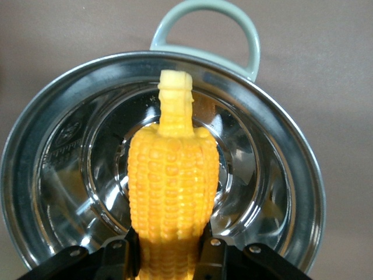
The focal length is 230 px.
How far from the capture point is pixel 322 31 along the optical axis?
9.51 inches

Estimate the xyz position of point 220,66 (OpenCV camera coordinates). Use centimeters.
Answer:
(1.9, -4.4, 13.3)

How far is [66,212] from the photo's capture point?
0.647 ft

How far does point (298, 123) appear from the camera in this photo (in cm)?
26.9

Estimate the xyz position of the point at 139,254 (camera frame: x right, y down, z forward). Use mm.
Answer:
(-28, 66, 129)

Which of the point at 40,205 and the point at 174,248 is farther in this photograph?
the point at 40,205

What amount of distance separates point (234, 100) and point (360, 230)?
29.1 cm

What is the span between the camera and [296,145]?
0.470 feet

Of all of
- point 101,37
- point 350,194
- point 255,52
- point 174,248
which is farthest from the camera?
point 350,194

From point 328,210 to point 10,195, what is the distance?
0.348 m

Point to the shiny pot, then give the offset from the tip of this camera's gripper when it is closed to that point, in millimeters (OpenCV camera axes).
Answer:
(59,176), offset (-102, -29, 33)

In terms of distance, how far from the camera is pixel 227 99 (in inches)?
5.97

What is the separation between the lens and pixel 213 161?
11.7cm

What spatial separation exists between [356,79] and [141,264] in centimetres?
28.5

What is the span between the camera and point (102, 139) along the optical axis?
0.232 metres

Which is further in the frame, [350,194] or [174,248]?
[350,194]

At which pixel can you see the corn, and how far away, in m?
(172, 186), 0.108 m

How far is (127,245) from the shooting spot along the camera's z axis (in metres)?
0.114

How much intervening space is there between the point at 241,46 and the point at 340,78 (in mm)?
117
